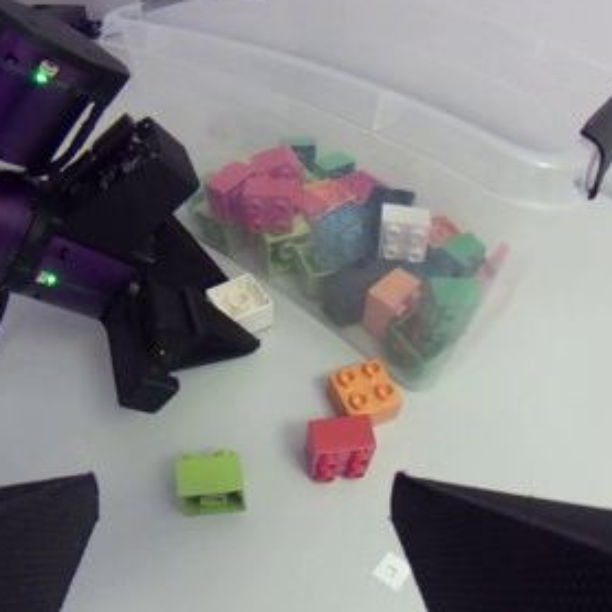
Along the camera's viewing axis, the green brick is 22.9 centimeters out.
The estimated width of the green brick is 3.3 centimeters.
